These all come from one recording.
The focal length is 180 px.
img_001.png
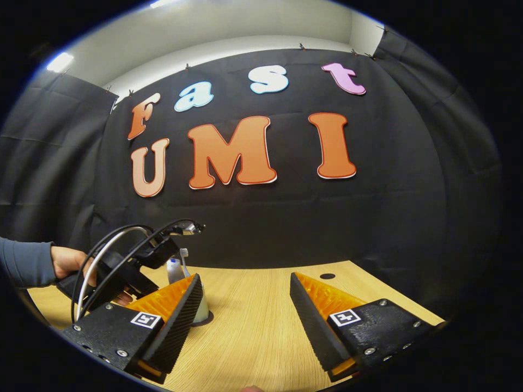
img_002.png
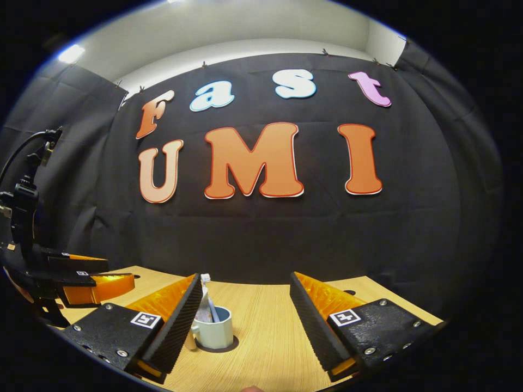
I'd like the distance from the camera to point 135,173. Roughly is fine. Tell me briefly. Roughly 70 centimetres.
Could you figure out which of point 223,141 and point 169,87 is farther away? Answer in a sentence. Point 169,87 sits farther back.
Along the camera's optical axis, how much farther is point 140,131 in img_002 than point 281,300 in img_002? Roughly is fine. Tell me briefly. Roughly 30 centimetres.
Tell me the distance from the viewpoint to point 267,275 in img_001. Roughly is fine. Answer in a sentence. It's 54 centimetres away.
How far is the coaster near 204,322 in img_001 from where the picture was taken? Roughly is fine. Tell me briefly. Approximately 26 centimetres.
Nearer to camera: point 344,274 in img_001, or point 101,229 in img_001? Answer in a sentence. I'd say point 344,274 in img_001.
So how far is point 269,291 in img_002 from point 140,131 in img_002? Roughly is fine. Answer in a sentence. They're about 108 centimetres apart.
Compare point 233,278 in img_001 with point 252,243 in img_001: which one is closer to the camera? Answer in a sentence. Point 233,278 in img_001 is the nearer one.
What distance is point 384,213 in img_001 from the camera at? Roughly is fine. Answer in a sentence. It's about 53 centimetres away.
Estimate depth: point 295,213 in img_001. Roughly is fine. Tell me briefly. 60 centimetres.
